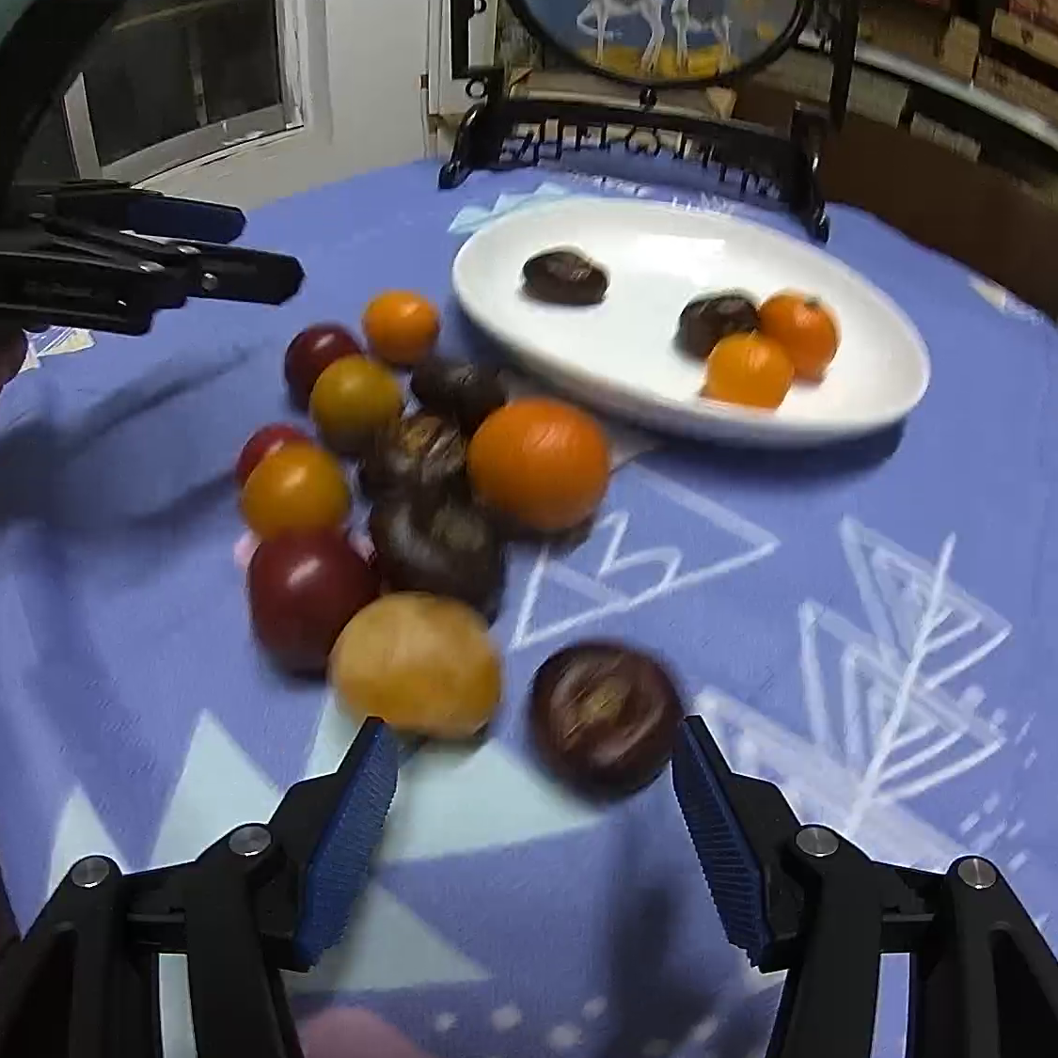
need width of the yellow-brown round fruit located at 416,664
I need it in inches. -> 1.6 in
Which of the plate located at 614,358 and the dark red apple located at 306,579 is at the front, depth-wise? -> the dark red apple
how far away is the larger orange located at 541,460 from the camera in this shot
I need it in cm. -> 16.9 cm
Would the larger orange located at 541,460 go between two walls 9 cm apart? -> yes
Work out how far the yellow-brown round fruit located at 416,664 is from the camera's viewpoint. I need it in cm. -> 12.5 cm
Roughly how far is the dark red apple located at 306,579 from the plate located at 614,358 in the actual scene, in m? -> 0.180 m
